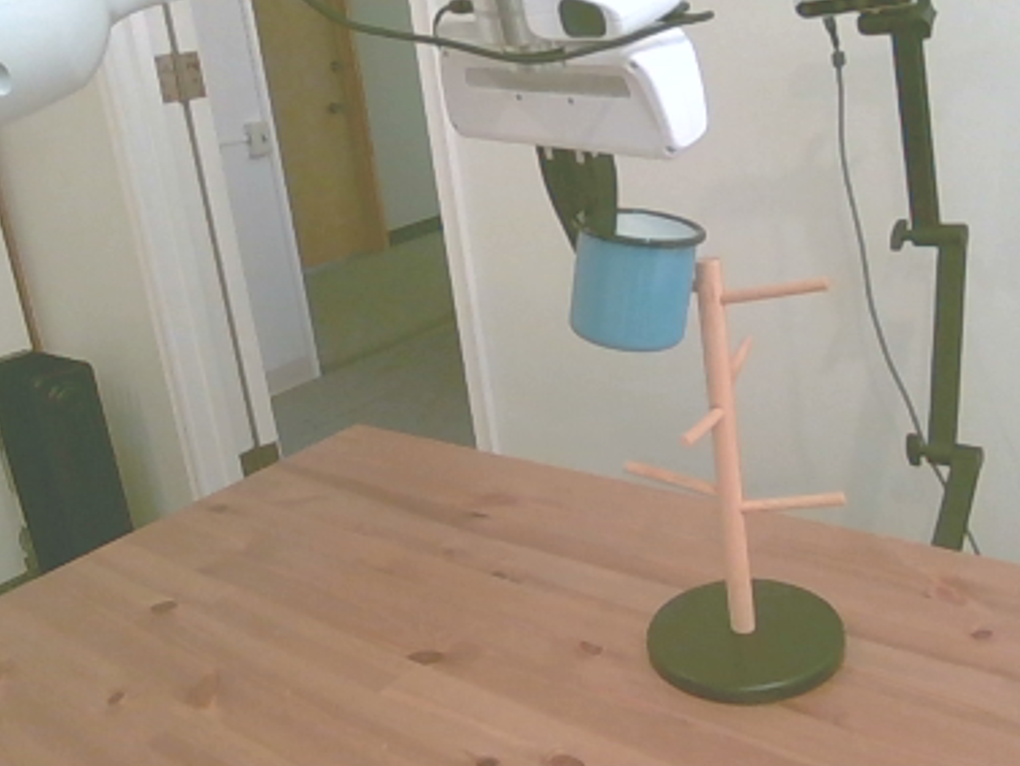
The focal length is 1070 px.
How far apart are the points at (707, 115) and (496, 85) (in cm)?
14.8
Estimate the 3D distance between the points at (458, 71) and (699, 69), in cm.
17.7
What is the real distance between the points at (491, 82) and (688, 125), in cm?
15.0
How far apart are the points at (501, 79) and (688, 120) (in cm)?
14.1
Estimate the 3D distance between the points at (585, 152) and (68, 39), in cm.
34.1
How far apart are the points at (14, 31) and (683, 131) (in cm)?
36.1
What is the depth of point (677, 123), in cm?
62.7
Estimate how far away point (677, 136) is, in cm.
63.2
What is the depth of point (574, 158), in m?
0.71
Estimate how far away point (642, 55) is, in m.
0.61
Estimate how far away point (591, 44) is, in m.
0.63
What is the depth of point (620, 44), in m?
0.61
